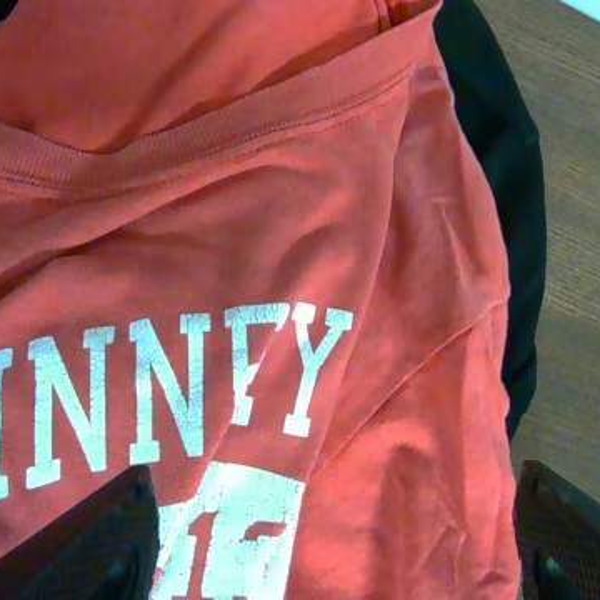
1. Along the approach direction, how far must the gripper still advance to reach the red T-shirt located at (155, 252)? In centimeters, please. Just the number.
8.6
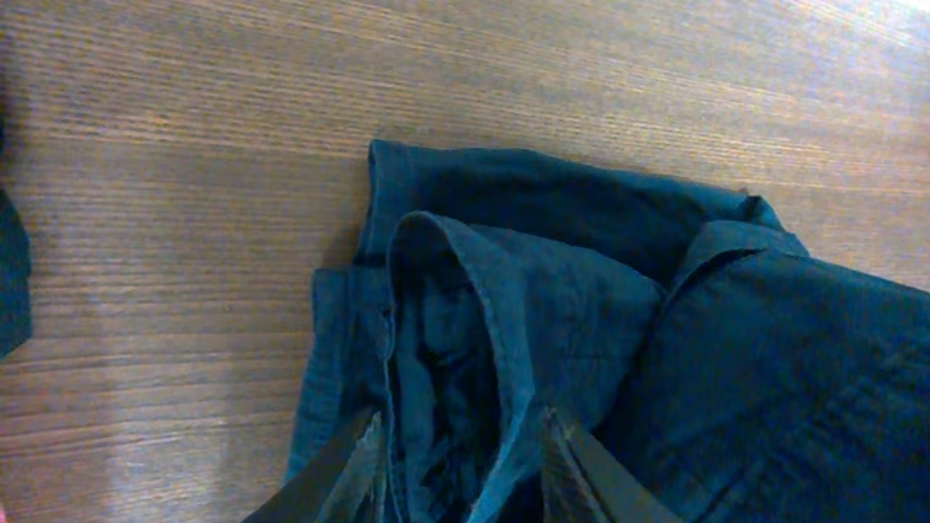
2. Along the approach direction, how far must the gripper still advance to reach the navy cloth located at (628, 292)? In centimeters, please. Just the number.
10.5
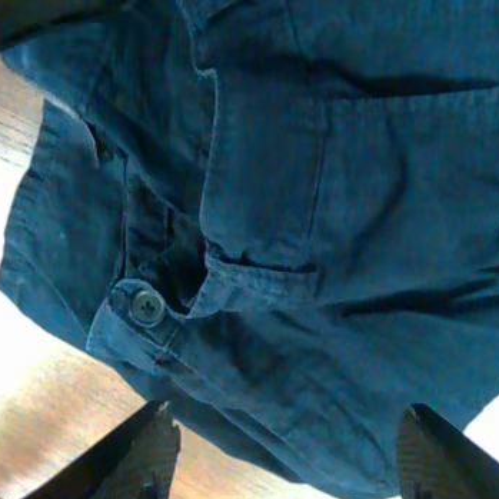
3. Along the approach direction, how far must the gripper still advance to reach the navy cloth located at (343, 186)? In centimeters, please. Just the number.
9.2
